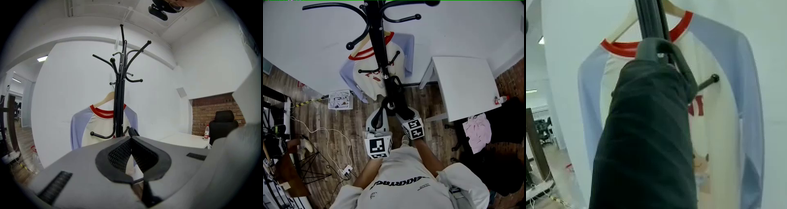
Query: Say the depth of the folded umbrella at (645, 152).
1) 281 mm
2) 148 mm
3) 78 mm
Result: 3) 78 mm
Query: Any idea how far the folded umbrella at (645, 152) is from point (584, 109)?
1) 345 mm
2) 667 mm
3) 1291 mm
Result: 1) 345 mm
Query: Depth estimate for point (584, 109), please.
1) 368 mm
2) 196 mm
Result: 1) 368 mm
